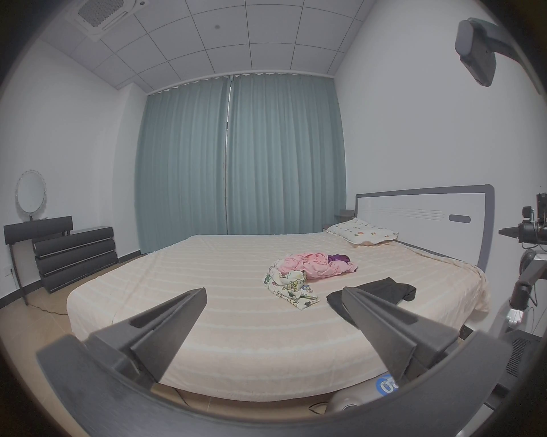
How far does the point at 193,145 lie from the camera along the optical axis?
184.6 centimetres

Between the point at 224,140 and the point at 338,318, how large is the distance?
2207 millimetres

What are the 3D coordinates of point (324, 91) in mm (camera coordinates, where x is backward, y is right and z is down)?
(-1814, 827, -2009)

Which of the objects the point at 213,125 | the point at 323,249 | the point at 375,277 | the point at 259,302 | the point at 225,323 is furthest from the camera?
the point at 213,125

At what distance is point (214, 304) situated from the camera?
1.496ft

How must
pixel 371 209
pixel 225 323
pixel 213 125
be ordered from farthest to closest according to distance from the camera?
pixel 213 125 → pixel 371 209 → pixel 225 323

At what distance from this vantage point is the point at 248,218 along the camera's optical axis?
1974mm

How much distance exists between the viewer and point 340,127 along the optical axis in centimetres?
188.4

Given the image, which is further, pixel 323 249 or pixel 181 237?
pixel 181 237

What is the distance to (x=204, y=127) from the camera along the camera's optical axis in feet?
5.986

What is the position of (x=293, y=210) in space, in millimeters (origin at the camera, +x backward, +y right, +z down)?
(-1988, 288, -116)

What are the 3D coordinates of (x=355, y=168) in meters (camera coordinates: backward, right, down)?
(-1.689, 1.060, -0.646)

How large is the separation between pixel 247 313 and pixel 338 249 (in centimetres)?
84.4

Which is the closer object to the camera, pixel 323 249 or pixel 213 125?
pixel 323 249

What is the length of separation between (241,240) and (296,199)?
95.5 centimetres

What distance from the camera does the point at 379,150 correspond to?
1.205m

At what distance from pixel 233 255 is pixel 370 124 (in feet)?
6.162

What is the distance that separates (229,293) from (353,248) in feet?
3.052

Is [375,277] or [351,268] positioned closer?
[375,277]

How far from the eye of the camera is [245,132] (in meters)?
1.855

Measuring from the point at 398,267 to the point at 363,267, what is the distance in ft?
0.672

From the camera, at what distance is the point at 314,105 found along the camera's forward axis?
6.041 feet

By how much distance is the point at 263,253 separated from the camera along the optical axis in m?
1.015
